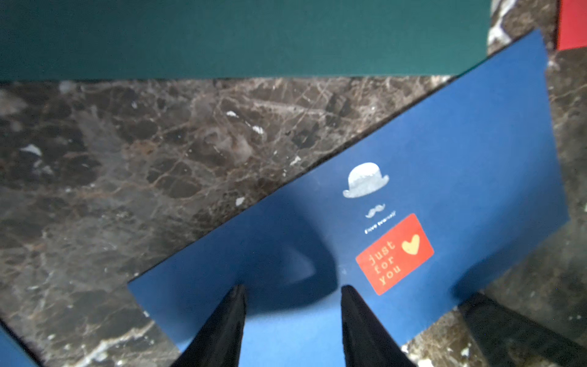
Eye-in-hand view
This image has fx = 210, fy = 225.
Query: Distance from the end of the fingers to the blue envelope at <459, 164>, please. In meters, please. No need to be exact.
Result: I'd put it at 0.10 meters.
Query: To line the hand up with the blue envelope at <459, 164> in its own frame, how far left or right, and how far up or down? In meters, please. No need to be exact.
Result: It's 0.09 meters to the right and 0.05 meters up.
